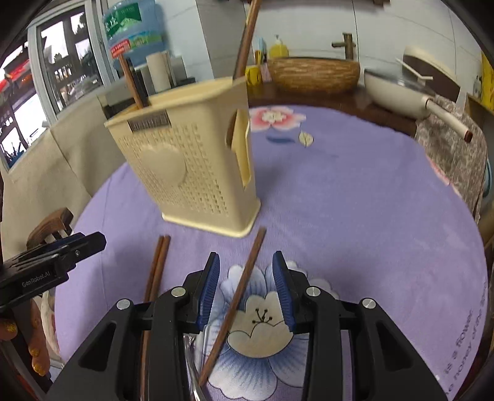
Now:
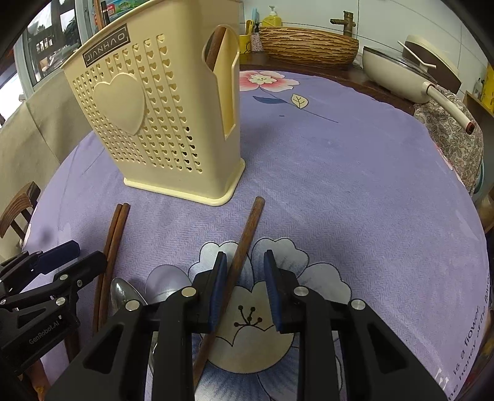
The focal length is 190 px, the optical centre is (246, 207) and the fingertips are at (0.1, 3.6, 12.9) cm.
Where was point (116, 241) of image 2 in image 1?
[160, 267]
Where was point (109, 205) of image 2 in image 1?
[150, 235]
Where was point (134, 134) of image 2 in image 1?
[175, 185]
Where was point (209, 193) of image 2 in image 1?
[233, 228]
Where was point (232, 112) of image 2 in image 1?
[248, 167]
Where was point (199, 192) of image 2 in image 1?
[226, 228]
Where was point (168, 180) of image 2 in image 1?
[201, 218]
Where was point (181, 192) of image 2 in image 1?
[212, 227]
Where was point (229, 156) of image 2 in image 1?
[247, 200]
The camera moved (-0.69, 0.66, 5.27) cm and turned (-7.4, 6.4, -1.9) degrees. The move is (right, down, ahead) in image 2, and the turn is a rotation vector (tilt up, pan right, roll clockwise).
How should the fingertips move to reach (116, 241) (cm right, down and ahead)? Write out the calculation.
Match in image 1: (160, 267)
Lens distortion: too large to triangulate
Estimated depth ≈ 13.9 cm
Right of the camera ≈ -11.7 cm
Down from the camera ≈ 3.1 cm
From the fingertips = (right, down, depth) − fingertips = (-11.7, 3.1, 13.9) − (0.1, 3.6, 12.9) = (-11.8, -0.5, 1.0) cm
Would the fingertips close on that exact spot? no
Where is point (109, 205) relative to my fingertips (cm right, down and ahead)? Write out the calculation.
Match in image 1: (150, 235)
Lens distortion: too large to triangulate
Estimated depth ≈ 16.7 cm
Right of the camera ≈ -15.0 cm
Down from the camera ≈ -0.2 cm
From the fingertips = (right, down, depth) − fingertips = (-15.0, -0.2, 16.7) − (0.1, 3.6, 12.9) = (-15.1, -3.8, 3.8) cm
Would the fingertips close on that exact spot? no
